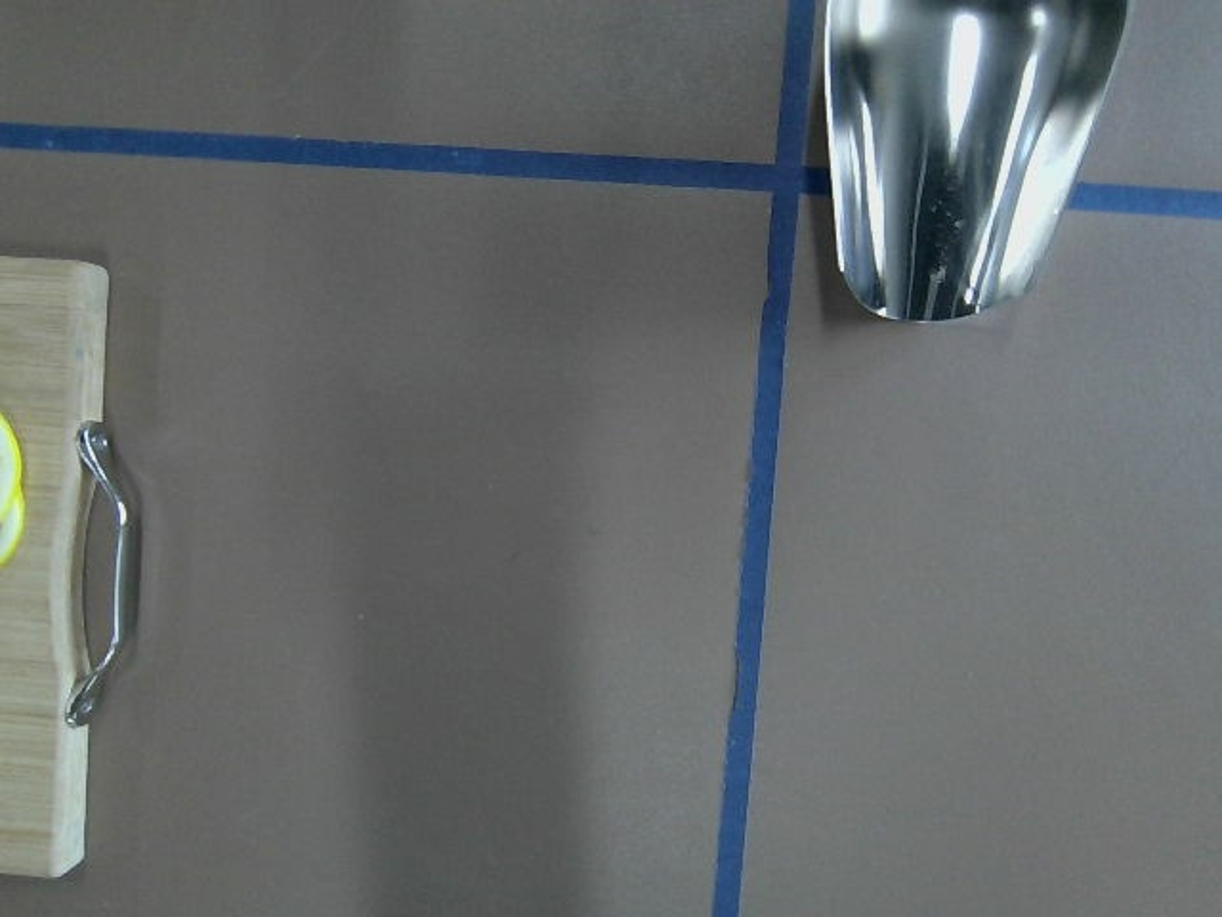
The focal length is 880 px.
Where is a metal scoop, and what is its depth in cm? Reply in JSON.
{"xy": [965, 104], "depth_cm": 30.5}
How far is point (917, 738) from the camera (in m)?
0.339
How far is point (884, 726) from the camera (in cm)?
34.0
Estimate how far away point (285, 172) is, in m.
0.341
